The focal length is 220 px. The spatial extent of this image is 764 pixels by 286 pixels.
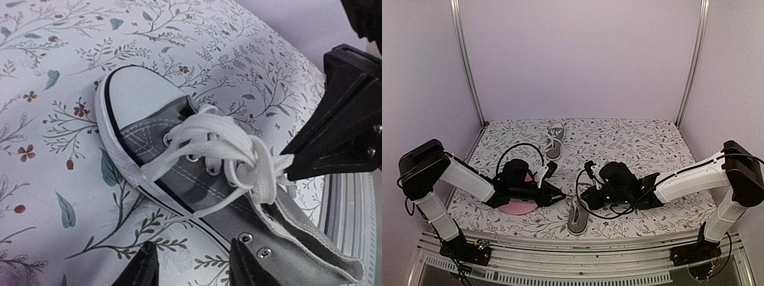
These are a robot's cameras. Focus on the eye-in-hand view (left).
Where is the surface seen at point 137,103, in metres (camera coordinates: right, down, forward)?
(-0.036, -0.026, 0.142)

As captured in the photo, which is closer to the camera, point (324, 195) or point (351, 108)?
point (351, 108)

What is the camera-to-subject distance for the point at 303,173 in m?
0.117

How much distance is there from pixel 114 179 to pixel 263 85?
260 mm

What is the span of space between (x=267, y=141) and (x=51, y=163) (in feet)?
0.727

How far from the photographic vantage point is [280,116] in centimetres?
29.5

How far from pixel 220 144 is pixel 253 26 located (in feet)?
1.586

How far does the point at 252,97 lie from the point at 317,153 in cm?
19.2

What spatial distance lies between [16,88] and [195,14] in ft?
1.080

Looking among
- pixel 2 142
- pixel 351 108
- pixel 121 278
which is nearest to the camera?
pixel 121 278

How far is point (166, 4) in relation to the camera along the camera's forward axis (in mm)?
339

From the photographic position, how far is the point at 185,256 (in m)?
0.144

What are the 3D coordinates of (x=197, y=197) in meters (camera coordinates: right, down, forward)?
(0.004, 0.033, 0.131)

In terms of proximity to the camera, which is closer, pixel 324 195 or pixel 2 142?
pixel 2 142

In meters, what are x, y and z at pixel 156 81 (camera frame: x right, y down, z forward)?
(-0.026, -0.046, 0.161)

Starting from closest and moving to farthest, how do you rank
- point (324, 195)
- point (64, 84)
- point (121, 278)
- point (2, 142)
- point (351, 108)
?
point (121, 278) < point (351, 108) < point (2, 142) < point (64, 84) < point (324, 195)

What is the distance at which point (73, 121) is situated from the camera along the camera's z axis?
16.0cm

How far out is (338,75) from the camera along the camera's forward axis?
0.114 metres

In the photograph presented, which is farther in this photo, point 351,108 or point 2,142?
point 2,142

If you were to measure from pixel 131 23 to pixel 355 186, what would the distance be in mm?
439

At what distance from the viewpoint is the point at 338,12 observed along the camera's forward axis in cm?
44.4

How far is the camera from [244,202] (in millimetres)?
130

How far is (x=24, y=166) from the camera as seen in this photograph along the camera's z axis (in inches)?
4.92
